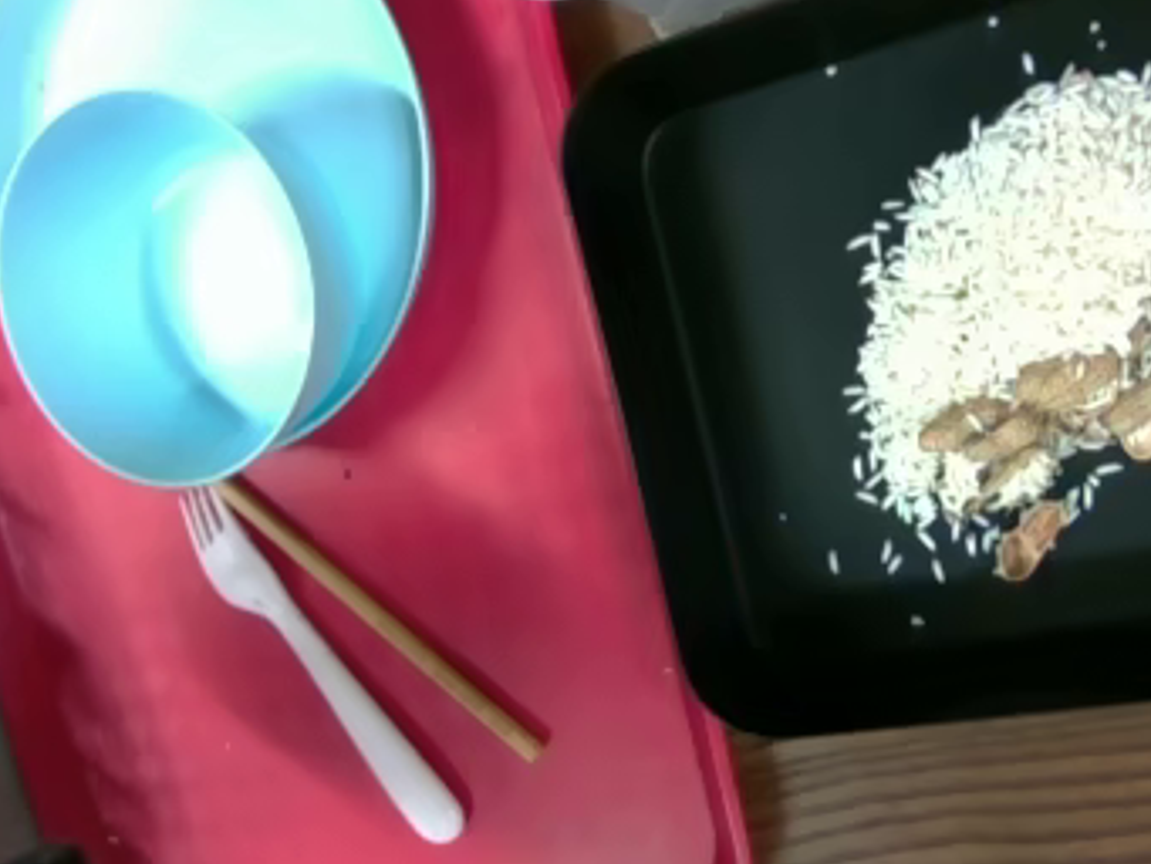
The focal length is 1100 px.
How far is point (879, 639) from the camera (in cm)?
32.5
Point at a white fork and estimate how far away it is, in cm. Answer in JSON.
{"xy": [237, 565], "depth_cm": 39.3}
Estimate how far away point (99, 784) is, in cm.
45.0
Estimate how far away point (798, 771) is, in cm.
34.5
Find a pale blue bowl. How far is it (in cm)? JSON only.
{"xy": [153, 275], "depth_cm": 38.1}
